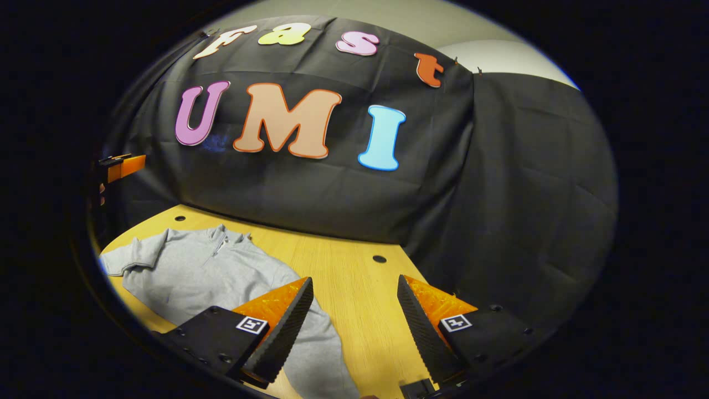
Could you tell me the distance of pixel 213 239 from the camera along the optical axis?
1.423 feet

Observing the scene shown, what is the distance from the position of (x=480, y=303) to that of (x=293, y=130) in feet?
3.823

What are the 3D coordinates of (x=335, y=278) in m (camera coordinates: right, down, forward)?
(-0.055, 0.244, 0.470)

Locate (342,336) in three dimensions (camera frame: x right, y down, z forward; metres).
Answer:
(-0.026, 0.306, 0.265)

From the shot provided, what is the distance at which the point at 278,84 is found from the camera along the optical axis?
51.0 centimetres

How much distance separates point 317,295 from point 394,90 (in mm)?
938

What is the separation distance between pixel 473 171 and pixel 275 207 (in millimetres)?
964

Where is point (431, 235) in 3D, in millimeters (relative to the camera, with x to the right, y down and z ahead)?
(378, 178, 808)

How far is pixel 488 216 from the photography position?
0.652 metres

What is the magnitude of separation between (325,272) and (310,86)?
2.548 feet

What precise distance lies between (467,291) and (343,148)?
0.920 metres

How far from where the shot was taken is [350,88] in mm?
602

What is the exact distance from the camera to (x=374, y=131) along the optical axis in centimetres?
67.9

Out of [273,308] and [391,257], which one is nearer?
[273,308]

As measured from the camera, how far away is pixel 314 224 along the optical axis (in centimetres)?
70.5

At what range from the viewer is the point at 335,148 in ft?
2.153

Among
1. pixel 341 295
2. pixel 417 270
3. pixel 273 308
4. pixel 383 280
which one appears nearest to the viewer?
pixel 273 308

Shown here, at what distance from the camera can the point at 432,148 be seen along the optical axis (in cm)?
75.1

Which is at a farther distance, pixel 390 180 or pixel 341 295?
pixel 390 180

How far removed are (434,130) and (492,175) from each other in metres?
0.380

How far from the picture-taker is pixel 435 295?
0.102 meters

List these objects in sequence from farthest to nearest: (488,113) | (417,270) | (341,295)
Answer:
(488,113) > (417,270) > (341,295)

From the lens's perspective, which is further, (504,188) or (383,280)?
(504,188)
